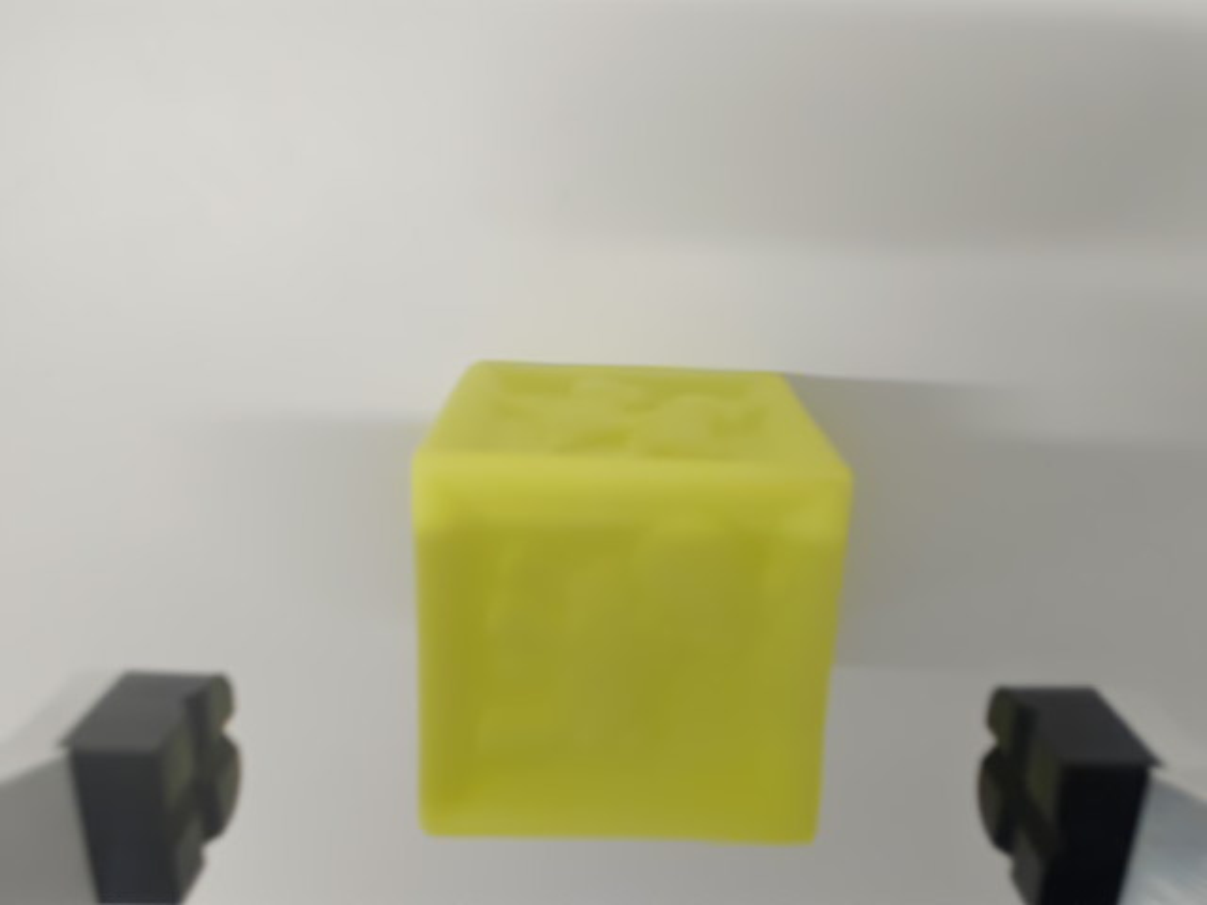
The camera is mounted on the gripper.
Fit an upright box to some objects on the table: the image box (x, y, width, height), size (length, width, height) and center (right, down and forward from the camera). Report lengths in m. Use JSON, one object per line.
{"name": "yellow cube", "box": [413, 364, 438, 479], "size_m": [0.053, 0.051, 0.051], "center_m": [0.004, 0.017, 0.141]}

